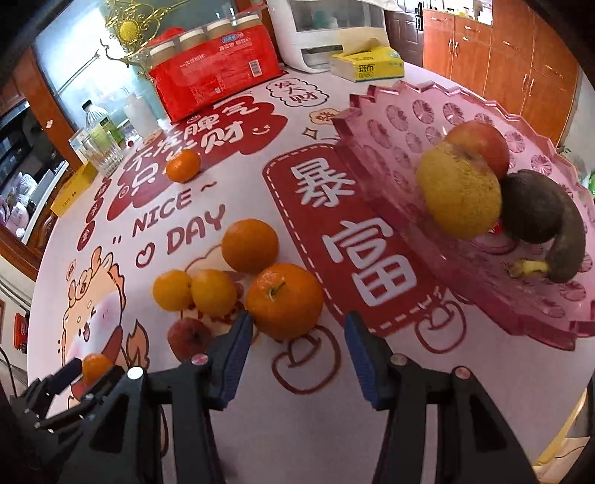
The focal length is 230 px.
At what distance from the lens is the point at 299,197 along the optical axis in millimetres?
201

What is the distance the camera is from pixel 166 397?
0.061m

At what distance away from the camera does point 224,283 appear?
0.144 meters

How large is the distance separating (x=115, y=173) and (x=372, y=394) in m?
0.567

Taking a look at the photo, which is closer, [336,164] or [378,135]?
[378,135]

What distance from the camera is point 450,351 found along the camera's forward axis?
0.377 feet

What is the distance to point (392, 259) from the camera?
15.6 centimetres

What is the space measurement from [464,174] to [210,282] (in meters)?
0.174

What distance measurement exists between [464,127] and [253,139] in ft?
0.822

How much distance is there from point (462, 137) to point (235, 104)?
0.412m

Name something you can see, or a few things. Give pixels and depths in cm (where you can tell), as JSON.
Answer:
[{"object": "stemmed orange", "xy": [284, 302], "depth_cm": 11.7}, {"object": "pink tray", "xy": [402, 111], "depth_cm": 17.6}, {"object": "dark brown fruit", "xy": [539, 212]}, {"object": "yellow fruit", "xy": [457, 194], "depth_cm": 10.7}, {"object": "wrinkled red apple", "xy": [187, 337], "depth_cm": 12.6}]

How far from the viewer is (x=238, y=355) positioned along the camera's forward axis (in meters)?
0.090

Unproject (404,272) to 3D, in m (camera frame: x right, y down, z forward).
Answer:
(0.075, 0.012, 0.149)

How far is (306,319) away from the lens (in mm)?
121

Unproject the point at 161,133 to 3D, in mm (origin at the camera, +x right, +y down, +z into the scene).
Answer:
(-310, -280, 393)

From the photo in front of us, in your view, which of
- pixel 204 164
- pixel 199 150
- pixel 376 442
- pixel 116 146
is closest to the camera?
pixel 376 442

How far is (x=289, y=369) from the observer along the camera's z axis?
0.131 m

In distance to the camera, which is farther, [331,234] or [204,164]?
[204,164]
